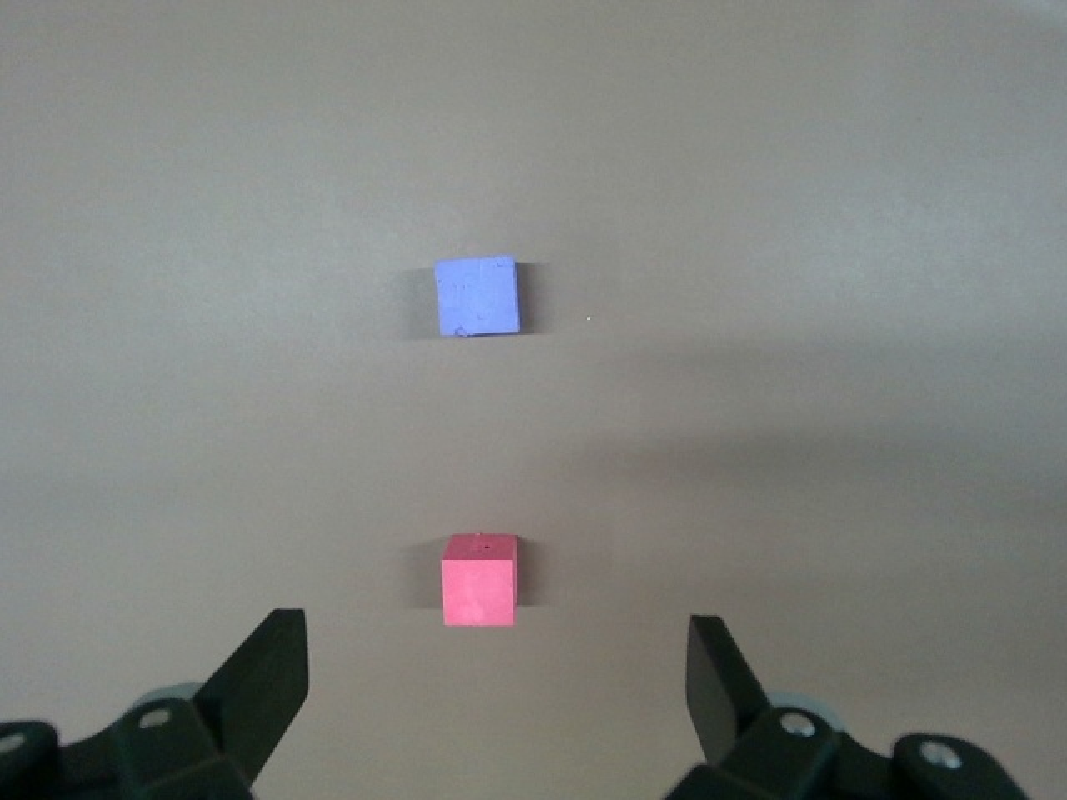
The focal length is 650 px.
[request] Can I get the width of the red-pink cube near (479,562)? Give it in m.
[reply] Best guess: 0.061 metres.
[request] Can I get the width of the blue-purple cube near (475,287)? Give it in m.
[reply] Best guess: 0.061 metres.
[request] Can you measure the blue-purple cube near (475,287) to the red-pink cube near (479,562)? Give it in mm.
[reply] It comes to 226 millimetres.
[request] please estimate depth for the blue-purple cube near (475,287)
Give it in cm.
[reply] Its depth is about 50.3 centimetres.
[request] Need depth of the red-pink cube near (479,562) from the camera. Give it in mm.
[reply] Around 540 millimetres.
